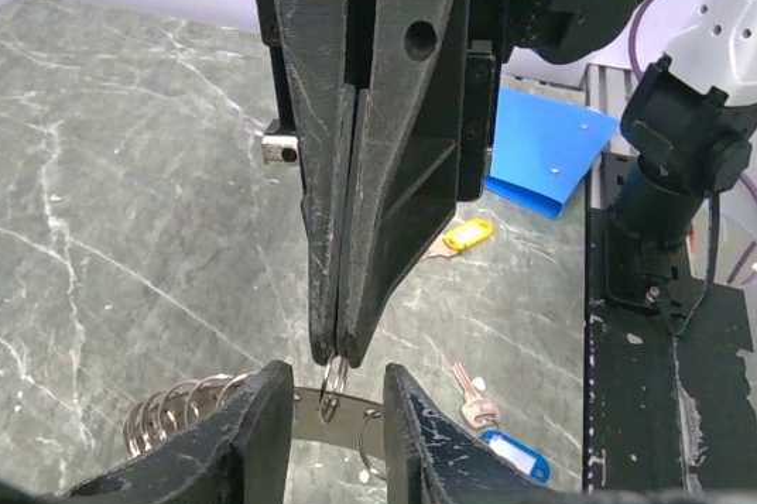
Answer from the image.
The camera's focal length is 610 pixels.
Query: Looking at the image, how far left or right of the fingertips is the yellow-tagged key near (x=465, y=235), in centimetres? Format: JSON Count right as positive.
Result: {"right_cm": 9.1}
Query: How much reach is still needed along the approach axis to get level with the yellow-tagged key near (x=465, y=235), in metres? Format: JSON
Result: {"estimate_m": 0.290}
